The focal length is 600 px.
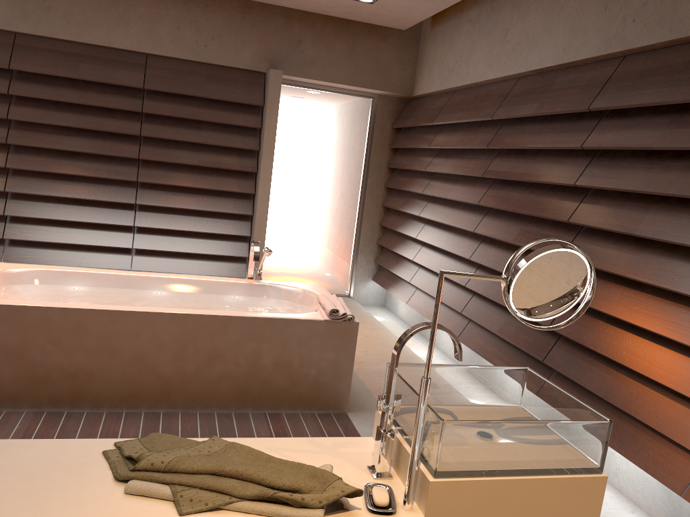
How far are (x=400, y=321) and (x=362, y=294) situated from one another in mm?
613

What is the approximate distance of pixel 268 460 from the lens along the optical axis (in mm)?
1283

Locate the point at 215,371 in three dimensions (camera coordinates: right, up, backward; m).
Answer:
(-0.64, -0.56, -2.95)

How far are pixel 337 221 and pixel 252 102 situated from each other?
1.42 metres

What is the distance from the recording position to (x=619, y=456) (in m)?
2.85

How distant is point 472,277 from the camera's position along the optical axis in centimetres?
116

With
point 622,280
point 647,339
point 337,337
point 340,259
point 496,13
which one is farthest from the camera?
point 340,259

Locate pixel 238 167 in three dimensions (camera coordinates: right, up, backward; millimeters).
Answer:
(-917, 783, -5162)

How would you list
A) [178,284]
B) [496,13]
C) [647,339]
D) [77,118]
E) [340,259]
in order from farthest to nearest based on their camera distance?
1. [340,259]
2. [77,118]
3. [496,13]
4. [178,284]
5. [647,339]

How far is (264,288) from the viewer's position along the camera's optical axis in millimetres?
3752

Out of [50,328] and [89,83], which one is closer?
[50,328]

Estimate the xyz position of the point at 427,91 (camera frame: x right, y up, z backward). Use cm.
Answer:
(72, 145, -519)

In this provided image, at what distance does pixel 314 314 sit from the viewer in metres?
3.14

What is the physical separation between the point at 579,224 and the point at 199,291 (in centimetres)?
220

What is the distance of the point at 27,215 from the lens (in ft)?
15.7

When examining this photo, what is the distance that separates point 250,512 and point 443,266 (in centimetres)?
352

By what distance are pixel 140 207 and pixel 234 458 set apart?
4174 mm

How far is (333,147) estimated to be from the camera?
18.7 feet

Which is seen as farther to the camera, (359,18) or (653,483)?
(359,18)

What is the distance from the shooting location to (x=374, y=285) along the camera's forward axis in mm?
6041

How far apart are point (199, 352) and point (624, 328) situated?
6.56 feet

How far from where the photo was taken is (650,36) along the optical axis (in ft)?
8.95

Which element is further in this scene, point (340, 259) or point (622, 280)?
point (340, 259)
